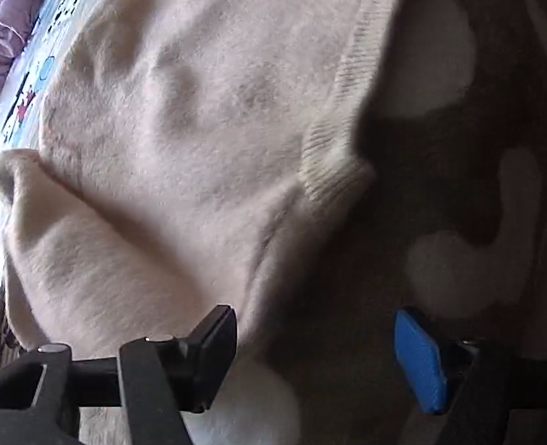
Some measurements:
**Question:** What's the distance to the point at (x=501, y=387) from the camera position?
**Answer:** ~3 in

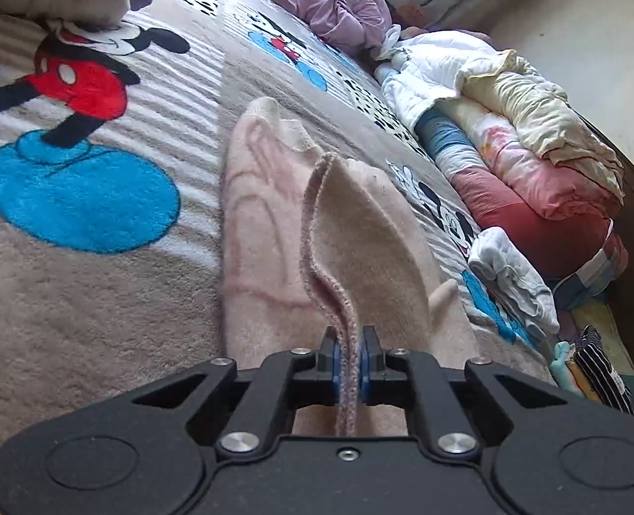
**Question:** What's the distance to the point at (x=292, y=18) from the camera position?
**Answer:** ~42 in

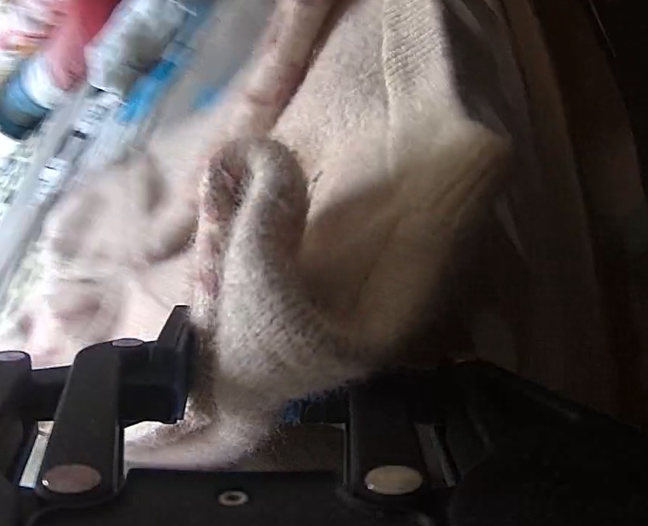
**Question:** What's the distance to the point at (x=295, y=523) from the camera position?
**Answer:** ~2 in

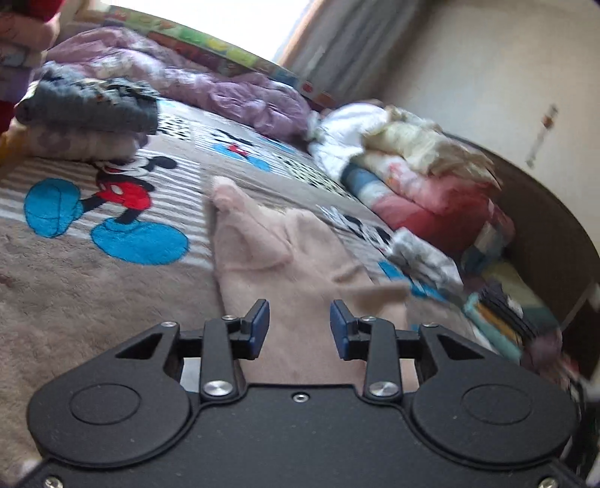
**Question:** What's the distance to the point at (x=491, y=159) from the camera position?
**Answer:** ~47 in

